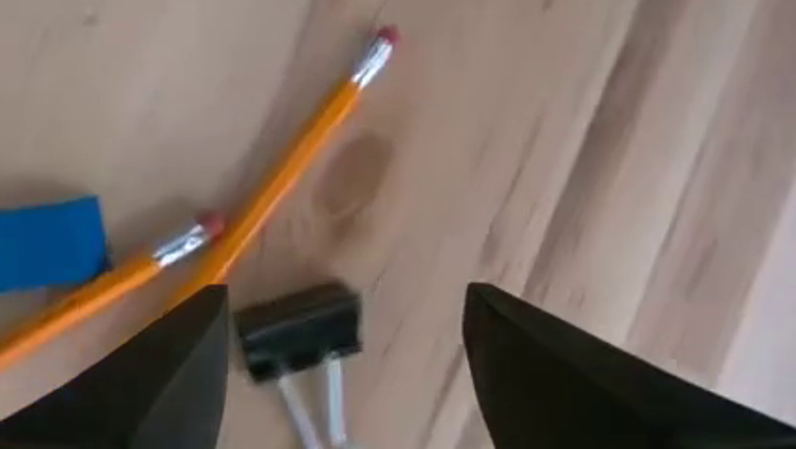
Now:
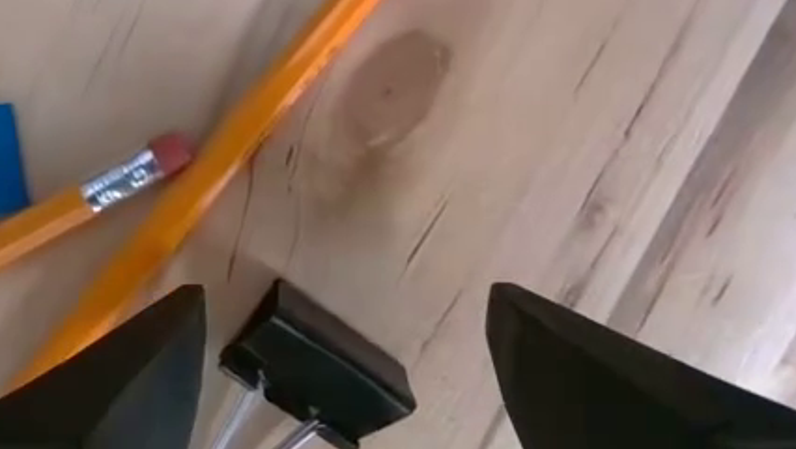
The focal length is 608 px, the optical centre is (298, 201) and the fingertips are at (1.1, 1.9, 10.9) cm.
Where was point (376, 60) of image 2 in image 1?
[343, 156]
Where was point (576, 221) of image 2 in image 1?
[482, 255]
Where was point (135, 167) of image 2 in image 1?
[188, 236]
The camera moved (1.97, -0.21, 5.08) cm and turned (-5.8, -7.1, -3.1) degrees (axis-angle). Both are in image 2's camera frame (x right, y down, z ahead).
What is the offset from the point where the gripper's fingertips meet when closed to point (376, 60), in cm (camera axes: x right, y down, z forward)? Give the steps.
Match in image 1: (343, 156)
Lens distortion: small
Without the rotation = (343, 156) rotated by (5.8, 7.1, 3.1) degrees = (425, 97)
Shift in x = 425 - 376 = 49 px
Pixels from centre = 425 - 298 = 127 px
Depth = (focal length * move right - pixels from centre * move ahead) / shift = (608 * 1.97 - 127 * 5.08) / 49 = (1197.76 - 645.16) / 49 = 552.6 / 49 = 11.3 cm
Right of the camera = (x - centre x) * depth / focal length = (376 - 298) * 11.3 / 608 = 1.4 cm
Down from the camera = (y - centre y) * depth / focal length = (60 - 201) * 11.3 / 608 = -2.6 cm
From the fingertips = (right, down, depth) - fingertips = (1.4, -2.6, 11.3) - (1.1, 1.9, 10.9) = (0.3, -4.5, 0.4) cm
Between the fingers? no
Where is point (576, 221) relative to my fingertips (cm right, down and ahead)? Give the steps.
Match in image 1: (482, 255)
Lens distortion: small
Without the rotation = (482, 255) rotated by (5.8, 7.1, 3.1) degrees = (565, 207)
Shift in y = 207 - 221 = -14 px
Pixels from centre = 207 - 201 = 6 px
Depth = (focal length * move down - pixels from centre * move ahead) / shift = (608 * (-0.21) - 6 * 5.08) / (-14) = (-127.68 - 30.48) / (-14) = -158.16 / (-14) = 11.3 cm
Right of the camera = (x - centre x) * depth / focal length = (576 - 298) * 11.3 / 608 = 5.2 cm
Down from the camera = (y - centre y) * depth / focal length = (221 - 201) * 11.3 / 608 = 0.4 cm
From the fingertips = (right, down, depth) - fingertips = (5.2, 0.4, 11.3) - (1.1, 1.9, 10.9) = (4.1, -1.5, 0.4) cm
Between the fingers? maybe
